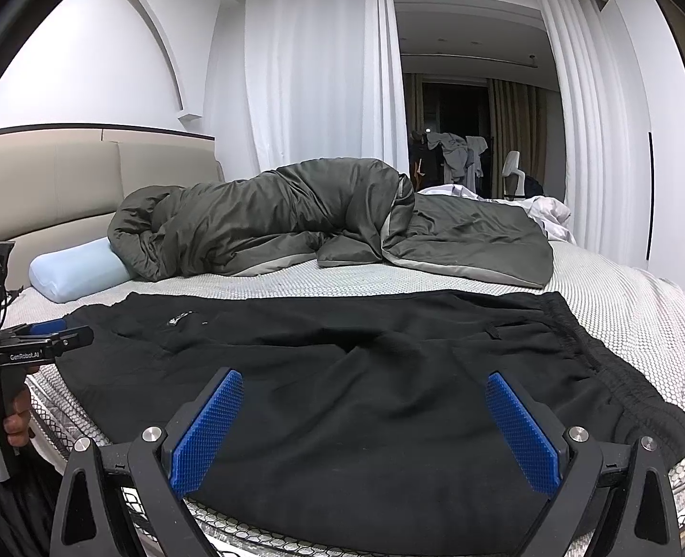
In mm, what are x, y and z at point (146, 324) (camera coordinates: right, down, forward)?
(-356, 78, 439)

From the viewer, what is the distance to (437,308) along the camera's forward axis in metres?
0.451

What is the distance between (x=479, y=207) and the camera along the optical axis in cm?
107.2

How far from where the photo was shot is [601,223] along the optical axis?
4.826 feet

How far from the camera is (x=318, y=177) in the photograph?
99.4cm

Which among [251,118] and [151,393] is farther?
[251,118]

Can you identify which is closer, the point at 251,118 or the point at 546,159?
the point at 251,118

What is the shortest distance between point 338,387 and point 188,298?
493 millimetres

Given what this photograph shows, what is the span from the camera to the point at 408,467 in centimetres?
16.2

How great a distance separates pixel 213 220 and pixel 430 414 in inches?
32.58

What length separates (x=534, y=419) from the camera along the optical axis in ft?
0.228

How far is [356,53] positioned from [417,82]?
2.397 meters

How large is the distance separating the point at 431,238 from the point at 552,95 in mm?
4500

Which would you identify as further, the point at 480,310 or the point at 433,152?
the point at 433,152

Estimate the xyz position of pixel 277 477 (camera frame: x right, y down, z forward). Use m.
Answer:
(-0.047, 0.135, 0.163)

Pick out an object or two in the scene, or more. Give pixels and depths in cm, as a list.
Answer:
- pants (361, 390): 23.1 cm

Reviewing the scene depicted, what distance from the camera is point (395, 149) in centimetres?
179.9

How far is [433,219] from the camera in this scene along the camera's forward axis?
3.284ft
